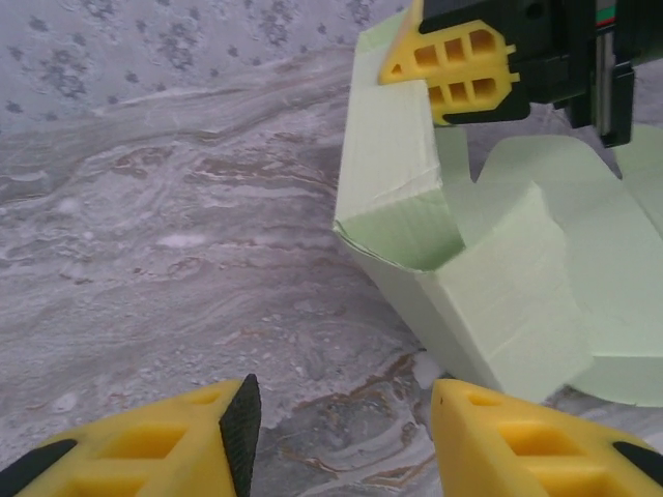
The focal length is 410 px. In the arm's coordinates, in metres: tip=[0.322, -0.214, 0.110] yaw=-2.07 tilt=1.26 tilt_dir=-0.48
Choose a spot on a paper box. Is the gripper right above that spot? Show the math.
Paper box: at (508, 300)
Going straight down, the gripper lands: below the picture
Offset right in the picture ≈ 0.049 m
Offset up in the picture ≈ 0.036 m
Picture right, in the arm's axes = (cos(yaw), sin(yaw)) = (cos(-2.07), sin(-2.07)) = (-0.479, -0.878)
Picture up, in the arm's axes = (-sin(yaw), cos(yaw)) = (0.878, -0.479)
Move = offset right × picture right + offset up × picture up = 0.049 × (-0.479, -0.878) + 0.036 × (0.878, -0.479) = (0.008, -0.060) m
Goal = tip + move = (0.322, -0.214) + (0.008, -0.060) = (0.330, -0.274) m
Distance to move = √(0.008² + (-0.060)²) = 0.061 m
Lined up (within 0.02 m)? 0.061 ≥ 0.02, so no
